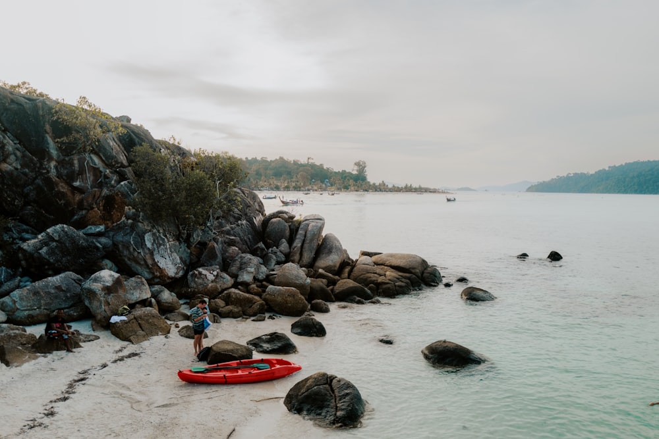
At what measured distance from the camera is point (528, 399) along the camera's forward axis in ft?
47.9

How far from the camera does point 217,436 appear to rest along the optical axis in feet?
36.7

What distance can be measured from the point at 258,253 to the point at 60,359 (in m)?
17.2

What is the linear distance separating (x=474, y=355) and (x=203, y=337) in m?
12.6

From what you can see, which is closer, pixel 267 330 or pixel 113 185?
pixel 267 330

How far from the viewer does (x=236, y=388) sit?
14.0 metres

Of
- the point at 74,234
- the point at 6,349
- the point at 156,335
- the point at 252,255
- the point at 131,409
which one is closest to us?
the point at 131,409

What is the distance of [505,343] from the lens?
1992cm

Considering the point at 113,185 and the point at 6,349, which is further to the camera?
the point at 113,185

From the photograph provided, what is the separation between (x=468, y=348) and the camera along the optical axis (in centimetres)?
1864

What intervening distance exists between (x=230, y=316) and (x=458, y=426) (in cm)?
1325

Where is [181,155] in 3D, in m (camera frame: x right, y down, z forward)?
(-12.34, -5.33, 32.19)

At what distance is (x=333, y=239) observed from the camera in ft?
108

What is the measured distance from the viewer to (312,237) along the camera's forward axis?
32.9m

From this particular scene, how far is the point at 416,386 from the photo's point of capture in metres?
15.0

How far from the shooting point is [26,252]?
20844mm

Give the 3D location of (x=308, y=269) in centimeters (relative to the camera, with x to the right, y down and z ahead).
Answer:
(-164, 395, 3041)

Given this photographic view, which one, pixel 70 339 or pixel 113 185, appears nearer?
pixel 70 339

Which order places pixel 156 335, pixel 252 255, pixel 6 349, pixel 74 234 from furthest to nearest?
pixel 252 255 > pixel 74 234 > pixel 156 335 > pixel 6 349

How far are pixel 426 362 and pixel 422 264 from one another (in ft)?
54.4

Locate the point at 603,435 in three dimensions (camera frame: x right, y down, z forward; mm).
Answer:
(8972, 7066, 12617)

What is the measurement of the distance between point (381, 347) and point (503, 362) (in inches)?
220

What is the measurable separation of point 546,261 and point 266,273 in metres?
33.9
